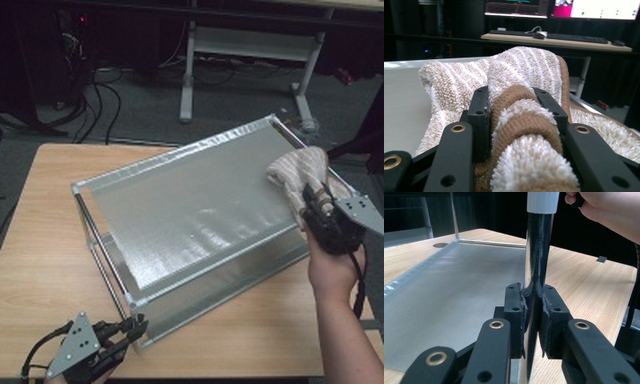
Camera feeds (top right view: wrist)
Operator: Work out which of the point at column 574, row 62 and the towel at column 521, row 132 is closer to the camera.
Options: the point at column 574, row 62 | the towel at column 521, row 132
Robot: the towel at column 521, row 132
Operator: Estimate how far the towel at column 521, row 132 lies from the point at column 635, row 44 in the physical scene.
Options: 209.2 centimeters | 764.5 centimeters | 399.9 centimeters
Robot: 209.2 centimeters
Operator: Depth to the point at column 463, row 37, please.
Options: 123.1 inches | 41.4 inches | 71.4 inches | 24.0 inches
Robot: 71.4 inches
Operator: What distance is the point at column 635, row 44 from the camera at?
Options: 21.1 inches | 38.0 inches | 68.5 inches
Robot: 68.5 inches
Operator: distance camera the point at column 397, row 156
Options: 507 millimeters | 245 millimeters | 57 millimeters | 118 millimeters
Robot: 57 millimeters
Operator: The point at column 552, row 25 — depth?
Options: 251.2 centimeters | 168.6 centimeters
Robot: 168.6 centimeters
